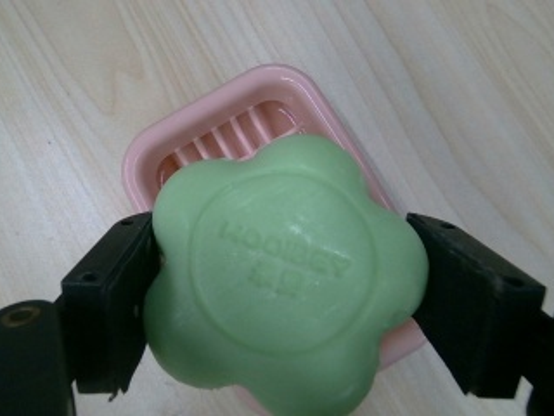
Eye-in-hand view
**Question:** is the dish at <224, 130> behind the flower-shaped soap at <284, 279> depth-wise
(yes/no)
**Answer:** Yes.

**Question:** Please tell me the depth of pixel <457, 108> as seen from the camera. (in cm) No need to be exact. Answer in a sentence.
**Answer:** That's 18 cm.

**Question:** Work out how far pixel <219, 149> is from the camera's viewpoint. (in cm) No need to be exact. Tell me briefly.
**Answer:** Approximately 16 cm.

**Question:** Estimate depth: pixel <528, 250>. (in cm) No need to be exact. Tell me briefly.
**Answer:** Approximately 18 cm.

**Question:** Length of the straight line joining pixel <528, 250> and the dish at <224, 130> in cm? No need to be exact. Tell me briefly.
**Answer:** 15 cm or so.

